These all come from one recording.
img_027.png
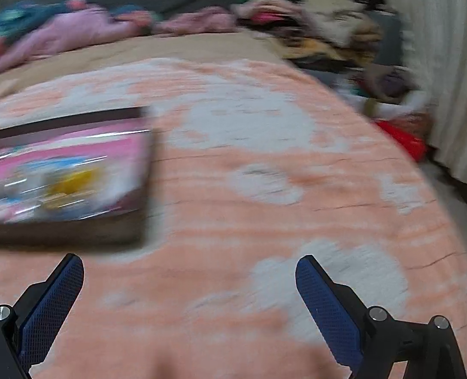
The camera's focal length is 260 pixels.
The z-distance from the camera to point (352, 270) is 8 in.
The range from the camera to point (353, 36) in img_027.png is 51 in.
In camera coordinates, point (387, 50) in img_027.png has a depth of 52 in.
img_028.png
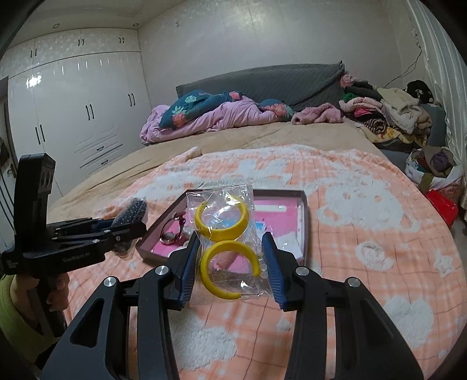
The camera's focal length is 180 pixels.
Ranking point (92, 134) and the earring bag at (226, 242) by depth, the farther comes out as point (92, 134).
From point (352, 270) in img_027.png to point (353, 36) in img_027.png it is 63 in.
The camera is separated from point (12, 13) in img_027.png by 34 in.
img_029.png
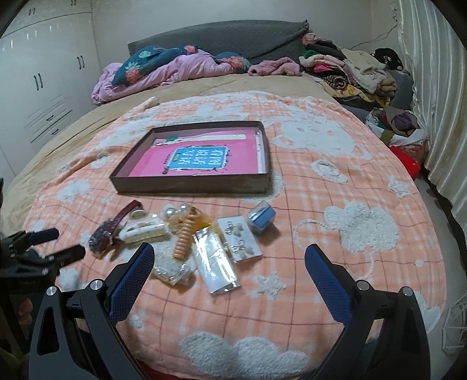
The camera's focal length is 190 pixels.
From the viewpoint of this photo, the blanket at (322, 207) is 11 in away.
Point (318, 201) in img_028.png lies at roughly 15 in from the camera.
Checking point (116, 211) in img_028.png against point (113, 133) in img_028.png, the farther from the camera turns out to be point (113, 133) in img_028.png.
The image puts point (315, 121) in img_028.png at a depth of 48 in.
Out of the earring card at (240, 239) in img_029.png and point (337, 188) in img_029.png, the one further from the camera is point (337, 188) in img_029.png.
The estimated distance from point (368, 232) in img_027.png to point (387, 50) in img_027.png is 66 in.
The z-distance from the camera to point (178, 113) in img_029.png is 26 in.
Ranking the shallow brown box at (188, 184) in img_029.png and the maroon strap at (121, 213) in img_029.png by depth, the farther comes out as the shallow brown box.
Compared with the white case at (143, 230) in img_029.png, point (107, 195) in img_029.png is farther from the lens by 3 in.
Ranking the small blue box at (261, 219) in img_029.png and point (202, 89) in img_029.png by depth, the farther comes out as point (202, 89) in img_029.png.
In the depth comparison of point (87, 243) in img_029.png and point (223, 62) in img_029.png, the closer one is point (87, 243) in img_029.png.
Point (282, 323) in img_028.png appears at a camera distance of 7 in.
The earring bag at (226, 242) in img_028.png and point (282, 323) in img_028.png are 7 in apart.
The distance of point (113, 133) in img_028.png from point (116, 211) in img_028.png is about 89 in.
